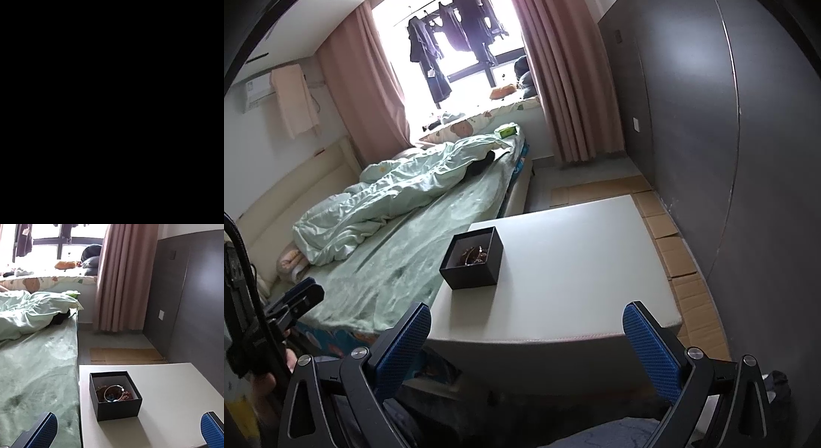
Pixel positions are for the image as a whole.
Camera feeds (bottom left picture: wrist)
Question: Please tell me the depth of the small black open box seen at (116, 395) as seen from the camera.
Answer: 405 millimetres.

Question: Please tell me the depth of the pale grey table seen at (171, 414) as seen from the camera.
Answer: 379 millimetres.

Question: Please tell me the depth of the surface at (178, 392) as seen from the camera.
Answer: 462 millimetres.

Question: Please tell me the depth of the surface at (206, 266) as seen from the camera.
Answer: 969 millimetres.

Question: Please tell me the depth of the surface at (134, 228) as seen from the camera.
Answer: 1514 millimetres.

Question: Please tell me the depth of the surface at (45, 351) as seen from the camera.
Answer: 623 millimetres.

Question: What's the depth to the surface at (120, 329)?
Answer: 1949 millimetres.

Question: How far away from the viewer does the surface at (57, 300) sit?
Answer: 943 millimetres.

